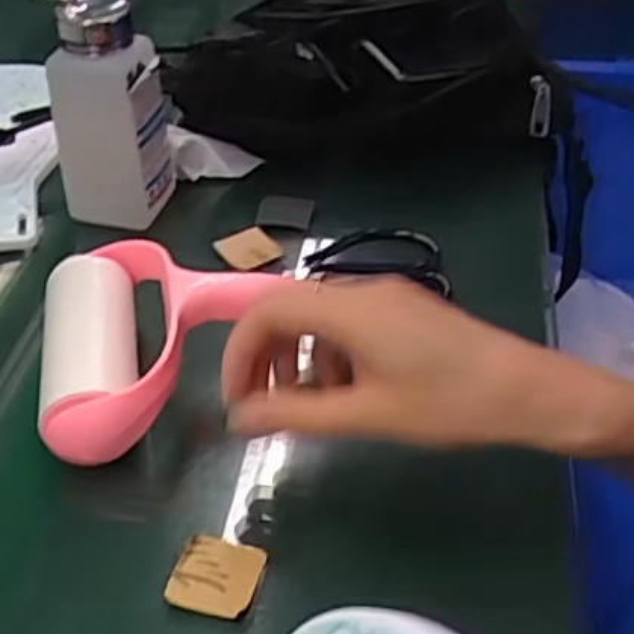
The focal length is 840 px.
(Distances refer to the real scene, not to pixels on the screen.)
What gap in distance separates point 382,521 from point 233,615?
0.089 m

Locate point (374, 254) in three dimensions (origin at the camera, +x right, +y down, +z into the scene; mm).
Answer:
(33, -36, 486)

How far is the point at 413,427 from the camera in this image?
1.014 feet

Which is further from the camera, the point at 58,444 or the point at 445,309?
the point at 58,444

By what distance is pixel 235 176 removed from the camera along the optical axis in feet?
1.837

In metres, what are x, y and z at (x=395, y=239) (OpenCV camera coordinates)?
(0.046, -0.045, 0.495)

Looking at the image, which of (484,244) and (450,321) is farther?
(484,244)

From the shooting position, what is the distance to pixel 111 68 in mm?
452

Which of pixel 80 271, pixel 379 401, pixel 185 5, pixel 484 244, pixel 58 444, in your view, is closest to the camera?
pixel 379 401

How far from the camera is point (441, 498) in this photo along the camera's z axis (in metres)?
0.384

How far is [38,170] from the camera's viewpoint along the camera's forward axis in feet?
1.790

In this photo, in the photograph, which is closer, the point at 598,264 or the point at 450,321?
the point at 450,321

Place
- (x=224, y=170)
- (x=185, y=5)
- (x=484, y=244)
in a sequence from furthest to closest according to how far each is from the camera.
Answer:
(x=185, y=5), (x=484, y=244), (x=224, y=170)

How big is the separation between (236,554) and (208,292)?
118 millimetres

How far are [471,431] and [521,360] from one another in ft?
0.106

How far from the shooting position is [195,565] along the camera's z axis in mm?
335

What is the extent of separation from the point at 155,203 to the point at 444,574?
27.6 cm

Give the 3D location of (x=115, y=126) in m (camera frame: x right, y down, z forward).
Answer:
(-0.113, -0.107, 0.467)

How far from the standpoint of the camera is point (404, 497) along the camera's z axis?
38.3 centimetres

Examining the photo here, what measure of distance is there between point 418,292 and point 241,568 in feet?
0.425

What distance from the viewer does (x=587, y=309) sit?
87.1 centimetres

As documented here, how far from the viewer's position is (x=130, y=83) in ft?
1.492

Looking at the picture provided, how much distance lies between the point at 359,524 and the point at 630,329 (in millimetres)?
543
